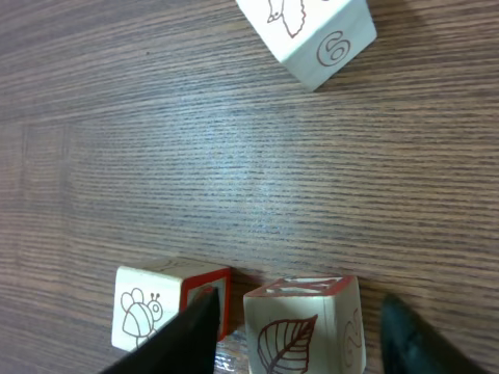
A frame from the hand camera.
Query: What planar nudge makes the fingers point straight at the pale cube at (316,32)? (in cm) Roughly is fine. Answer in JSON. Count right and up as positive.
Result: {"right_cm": 0, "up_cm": 7}
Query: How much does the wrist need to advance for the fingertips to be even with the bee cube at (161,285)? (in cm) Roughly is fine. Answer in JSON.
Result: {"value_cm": 2}
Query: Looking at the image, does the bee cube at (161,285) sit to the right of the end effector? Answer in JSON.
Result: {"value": false}
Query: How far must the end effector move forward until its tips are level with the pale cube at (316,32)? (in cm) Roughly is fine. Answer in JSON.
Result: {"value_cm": 4}
